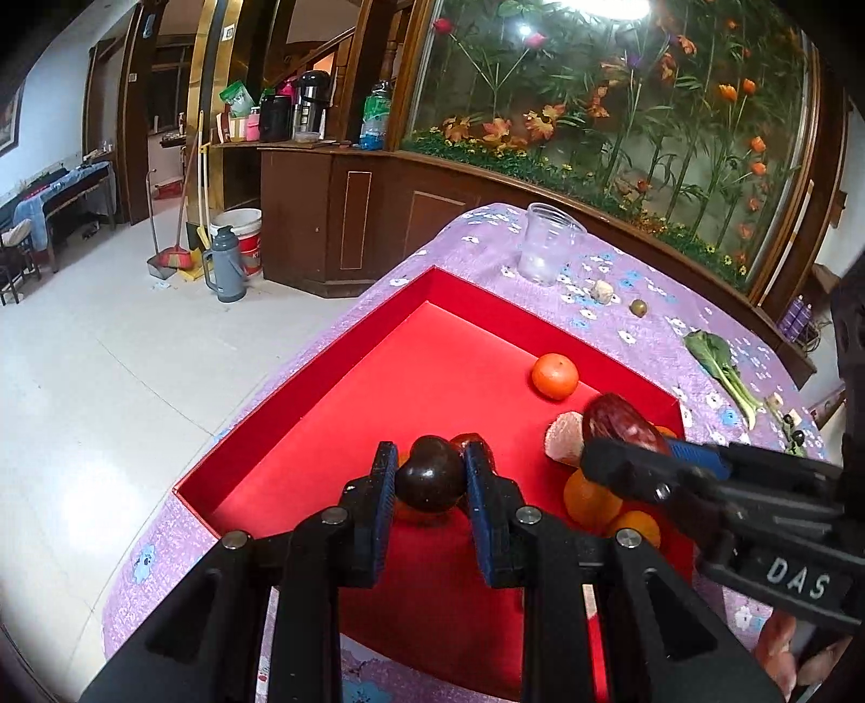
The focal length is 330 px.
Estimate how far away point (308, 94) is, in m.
1.132
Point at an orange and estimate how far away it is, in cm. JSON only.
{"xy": [590, 504], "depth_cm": 14.5}
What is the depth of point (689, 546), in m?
0.123
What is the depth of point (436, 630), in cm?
10.6
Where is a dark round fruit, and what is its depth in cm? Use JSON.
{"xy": [431, 482], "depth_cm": 10.4}
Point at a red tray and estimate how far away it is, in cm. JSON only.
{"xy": [443, 357], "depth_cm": 22.9}
